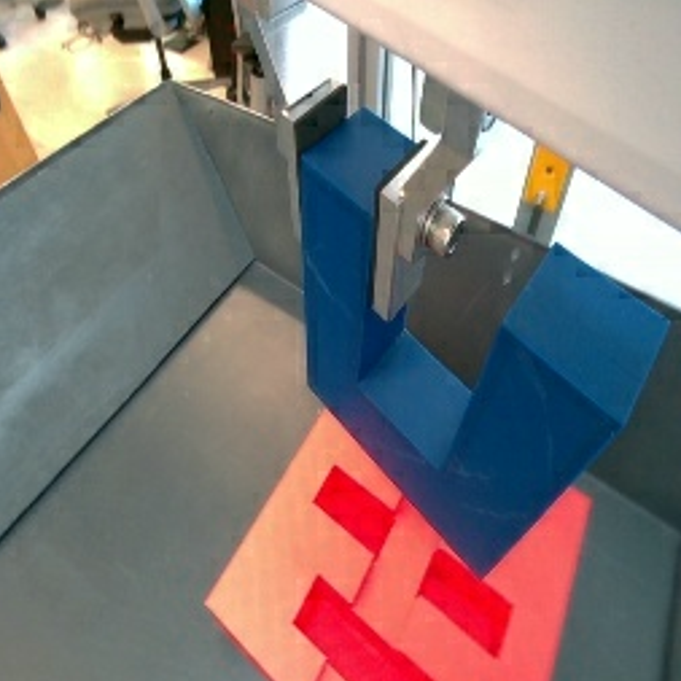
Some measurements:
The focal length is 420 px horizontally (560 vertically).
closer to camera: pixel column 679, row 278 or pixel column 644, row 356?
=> pixel column 644, row 356
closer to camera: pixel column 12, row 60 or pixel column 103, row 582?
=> pixel column 103, row 582
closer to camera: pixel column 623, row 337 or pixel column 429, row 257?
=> pixel column 623, row 337
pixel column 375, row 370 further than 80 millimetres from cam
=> yes
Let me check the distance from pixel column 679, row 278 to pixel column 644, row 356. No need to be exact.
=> 404 millimetres
